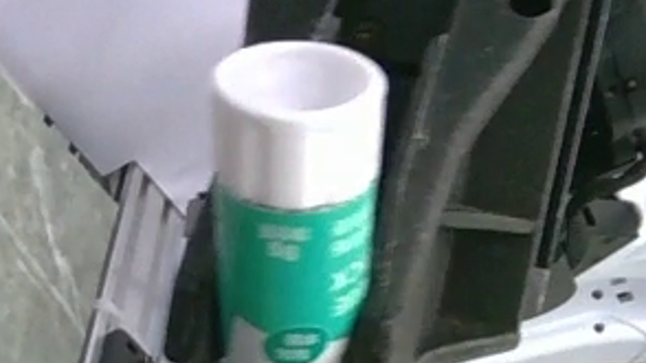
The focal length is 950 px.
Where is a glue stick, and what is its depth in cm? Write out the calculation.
Pixel: (295, 326)
Opposite edges: (218, 291), (366, 293)
Size in the image = √((366 - 218)² + (293 - 291)²) = 148 px
Real size ≈ 1.8 cm
Distance from the camera = focal length · real size / size in the image = 950 · 1.8 / 148 = 11.6 cm
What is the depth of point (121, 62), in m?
0.729
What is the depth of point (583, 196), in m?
0.308
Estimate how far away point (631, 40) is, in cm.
24.7
